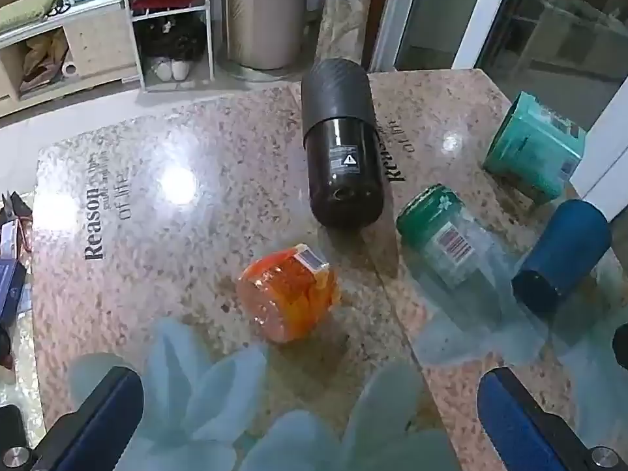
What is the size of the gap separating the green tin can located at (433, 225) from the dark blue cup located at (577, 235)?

2 inches

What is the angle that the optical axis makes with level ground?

58 deg

